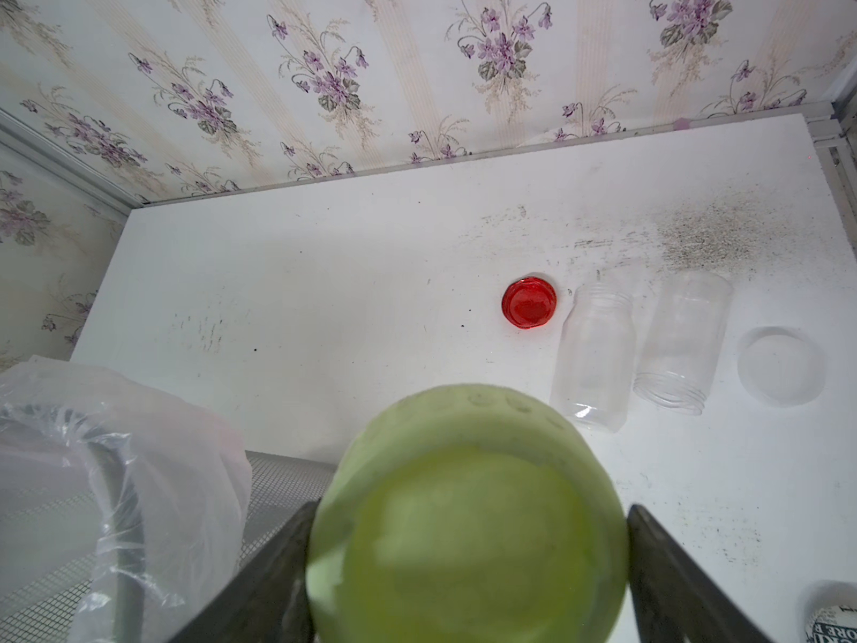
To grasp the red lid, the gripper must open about 6.6cm.
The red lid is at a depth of 43.8cm.
